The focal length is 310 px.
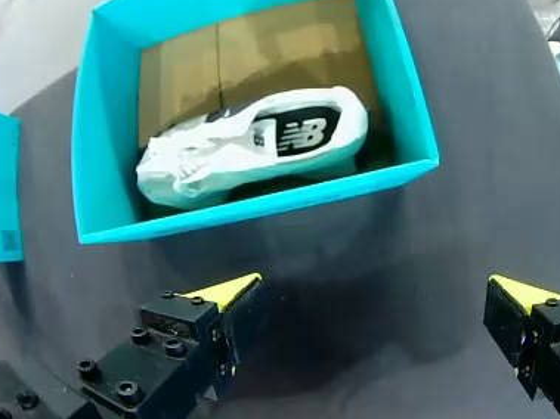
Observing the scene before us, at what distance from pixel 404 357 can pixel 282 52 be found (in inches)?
17.51

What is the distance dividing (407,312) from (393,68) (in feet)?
0.96

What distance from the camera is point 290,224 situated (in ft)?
1.28

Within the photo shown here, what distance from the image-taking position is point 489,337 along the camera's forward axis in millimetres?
334

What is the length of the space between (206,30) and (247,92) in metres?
0.14

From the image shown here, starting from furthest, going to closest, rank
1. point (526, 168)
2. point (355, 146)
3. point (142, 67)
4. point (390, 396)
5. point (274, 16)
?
point (142, 67)
point (274, 16)
point (390, 396)
point (526, 168)
point (355, 146)

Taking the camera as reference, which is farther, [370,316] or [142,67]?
[142,67]

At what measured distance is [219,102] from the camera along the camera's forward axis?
40.6cm

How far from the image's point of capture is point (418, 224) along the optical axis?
35.7 centimetres

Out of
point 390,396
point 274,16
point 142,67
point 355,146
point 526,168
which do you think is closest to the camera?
point 355,146

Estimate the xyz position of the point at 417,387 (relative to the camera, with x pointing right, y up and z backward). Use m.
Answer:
(0.167, -0.257, -0.354)

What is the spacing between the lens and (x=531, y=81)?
32.0 centimetres

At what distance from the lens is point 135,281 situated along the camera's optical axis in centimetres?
43.7

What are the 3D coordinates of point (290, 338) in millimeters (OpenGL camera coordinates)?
(4, -170, -389)

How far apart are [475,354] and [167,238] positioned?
1.491 ft

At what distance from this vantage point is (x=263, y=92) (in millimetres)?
394

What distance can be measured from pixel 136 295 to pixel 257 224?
23.6 centimetres

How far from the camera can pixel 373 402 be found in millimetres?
366

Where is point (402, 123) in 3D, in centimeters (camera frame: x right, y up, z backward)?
(12.1, 8.7, -28.5)

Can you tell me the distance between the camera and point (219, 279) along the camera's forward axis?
407mm

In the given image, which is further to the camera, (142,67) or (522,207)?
(142,67)

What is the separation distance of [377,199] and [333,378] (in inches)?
9.90
